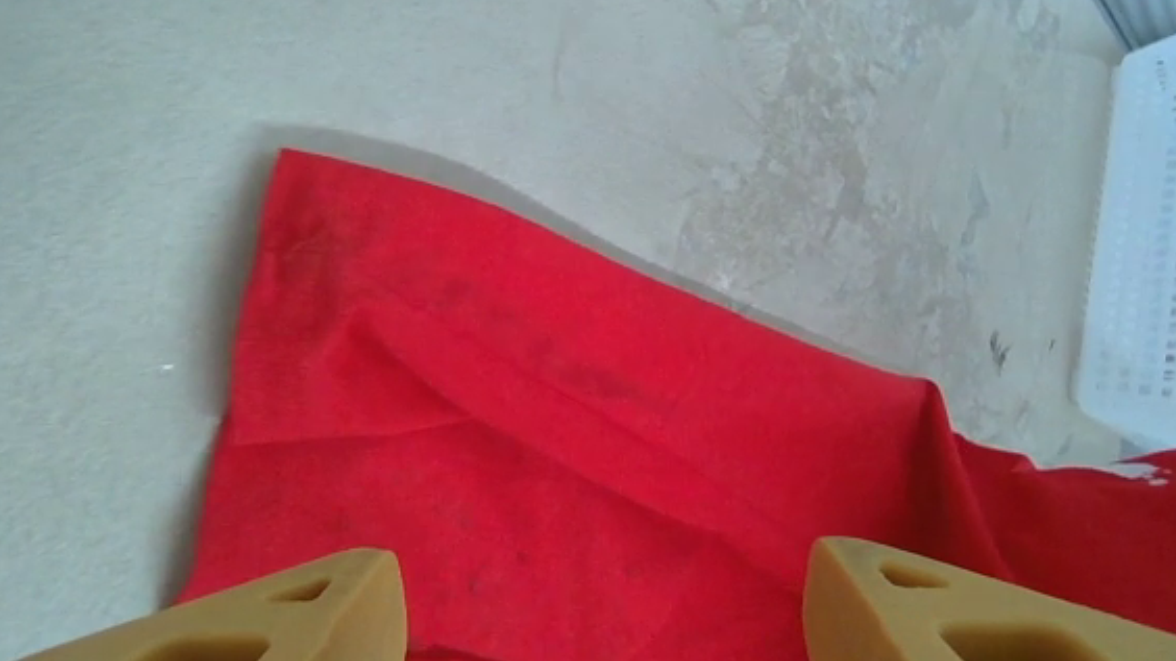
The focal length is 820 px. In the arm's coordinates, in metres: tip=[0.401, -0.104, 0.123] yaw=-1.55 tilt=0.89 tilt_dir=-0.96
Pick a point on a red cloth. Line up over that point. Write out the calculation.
Red cloth: at (601, 463)
Going straight down, the gripper lands at: (239, 446)
Gap right in the picture ~ 0.096 m
Gap up in the picture ~ -0.017 m
Picture right, in the arm's axes = (cos(yaw), sin(yaw)) = (cos(-1.55), sin(-1.55)) = (0.021, -1.000)
Picture up, in the arm's axes = (-sin(yaw), cos(yaw)) = (1.000, 0.021)
Move = gap right * picture right + gap up * picture up = 0.096 * (0.021, -1.000) + (-0.017) * (1.000, 0.021) = (-0.015, -0.096) m
Target = tip + move = (0.401, -0.104) + (-0.015, -0.096) = (0.386, -0.200) m
Length of the move = sqrt((-0.015)**2 + (-0.096)**2) = 0.097 m
Lined up before the move (within 0.02 m)? 0.097 >= 0.02, so no
